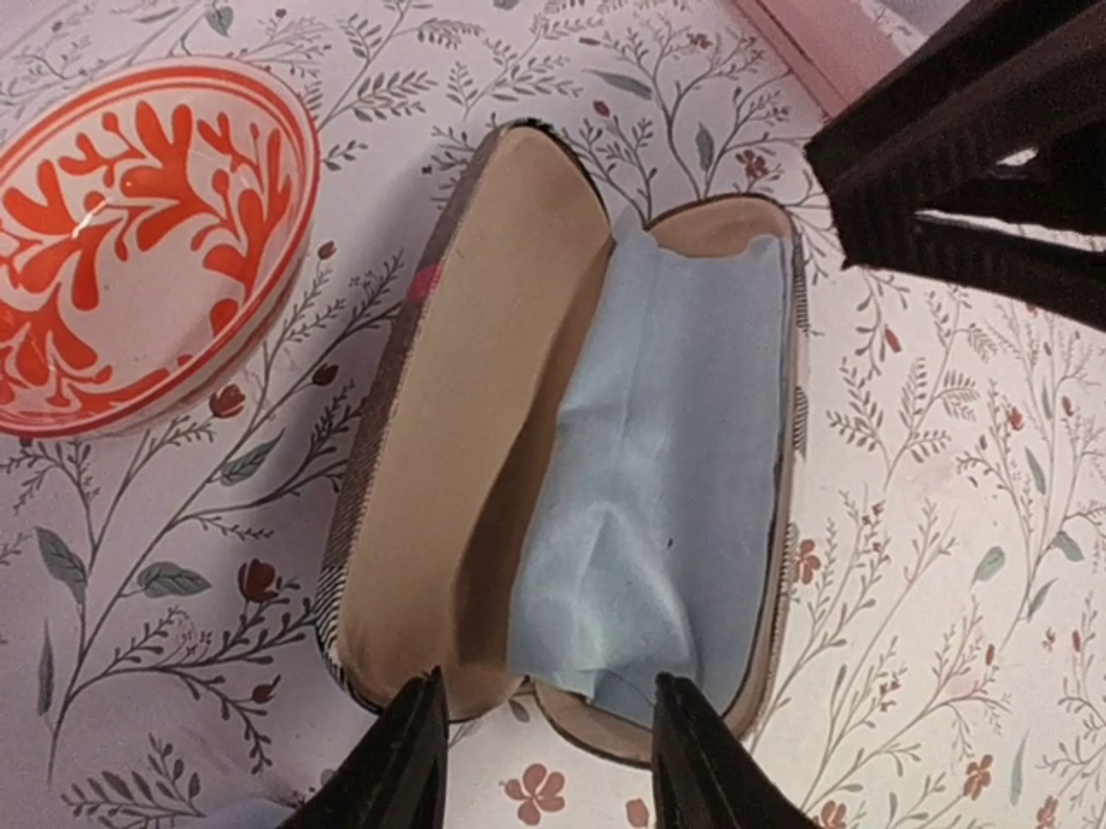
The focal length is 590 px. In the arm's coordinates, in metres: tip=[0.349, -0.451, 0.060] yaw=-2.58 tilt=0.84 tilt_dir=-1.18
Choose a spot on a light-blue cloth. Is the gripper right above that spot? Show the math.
Light-blue cloth: at (643, 574)
Where the gripper would land: (531, 691)
Gap right in the picture ~ 0.023 m
Gap up in the picture ~ 0.025 m
Picture right, in the arm's axes = (cos(yaw), sin(yaw)) = (cos(-2.58), sin(-2.58)) = (-0.846, -0.533)
Picture up, in the arm's axes = (-sin(yaw), cos(yaw)) = (0.533, -0.846)
Move = gap right * picture right + gap up * picture up = 0.023 * (-0.846, -0.533) + 0.025 * (0.533, -0.846) = (-0.006, -0.033) m
Goal = tip + move = (0.349, -0.451) + (-0.006, -0.033) = (0.343, -0.484) m
Distance to move = sqrt((-0.006)**2 + (-0.033)**2) = 0.034 m
Lined up (within 0.02 m)? 0.034 >= 0.02, so no
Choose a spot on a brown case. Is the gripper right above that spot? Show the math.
Brown case: at (458, 422)
Where the gripper would land: (531, 691)
Gap right in the picture ~ -0.017 m
Gap up in the picture ~ 0.056 m
Picture right, in the arm's axes = (cos(yaw), sin(yaw)) = (cos(-2.58), sin(-2.58)) = (-0.846, -0.533)
Picture up, in the arm's axes = (-sin(yaw), cos(yaw)) = (0.533, -0.846)
Move = gap right * picture right + gap up * picture up = -0.017 * (-0.846, -0.533) + 0.056 * (0.533, -0.846) = (0.044, -0.038) m
Goal = tip + move = (0.349, -0.451) + (0.044, -0.038) = (0.393, -0.489) m
Distance to move = sqrt(0.044**2 + (-0.038)**2) = 0.058 m
Lined up (within 0.02 m)? 0.058 >= 0.02, so no
